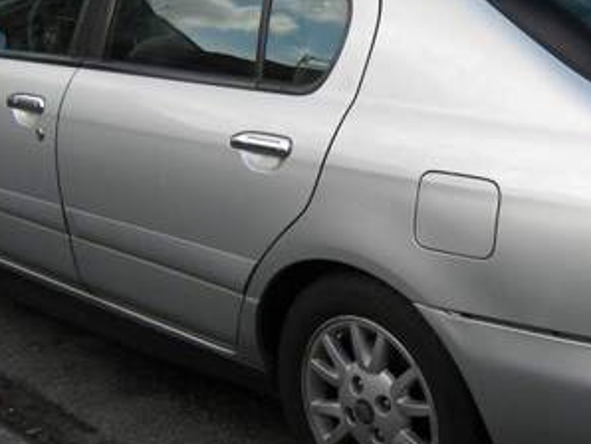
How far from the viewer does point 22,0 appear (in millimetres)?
4360

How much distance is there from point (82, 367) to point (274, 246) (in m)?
1.52

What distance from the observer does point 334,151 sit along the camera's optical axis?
10.2ft

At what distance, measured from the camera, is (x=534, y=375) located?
2.77 meters

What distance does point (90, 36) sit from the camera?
3995mm

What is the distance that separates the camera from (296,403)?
341cm

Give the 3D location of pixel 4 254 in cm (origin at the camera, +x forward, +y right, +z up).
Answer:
(444, -95, -11)

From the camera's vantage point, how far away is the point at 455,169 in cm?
286

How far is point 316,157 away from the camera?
10.4ft

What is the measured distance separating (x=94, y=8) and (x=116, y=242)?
2.36ft

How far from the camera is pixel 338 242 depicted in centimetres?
309

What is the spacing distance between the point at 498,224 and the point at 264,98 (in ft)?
2.77

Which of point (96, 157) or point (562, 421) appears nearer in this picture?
point (562, 421)

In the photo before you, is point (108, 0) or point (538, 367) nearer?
point (538, 367)

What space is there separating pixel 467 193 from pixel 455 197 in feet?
0.10

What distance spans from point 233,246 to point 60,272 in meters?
0.95

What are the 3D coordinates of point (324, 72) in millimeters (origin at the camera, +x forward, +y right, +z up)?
(3256, 70, 363)

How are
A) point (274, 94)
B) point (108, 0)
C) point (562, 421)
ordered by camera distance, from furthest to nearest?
1. point (108, 0)
2. point (274, 94)
3. point (562, 421)

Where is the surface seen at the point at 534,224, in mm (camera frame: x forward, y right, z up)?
(2713, 483, -6)

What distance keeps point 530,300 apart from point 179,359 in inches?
55.3

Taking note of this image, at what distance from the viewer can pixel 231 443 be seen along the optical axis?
396 cm

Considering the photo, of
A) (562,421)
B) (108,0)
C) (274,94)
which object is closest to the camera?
(562,421)

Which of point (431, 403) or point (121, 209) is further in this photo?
point (121, 209)
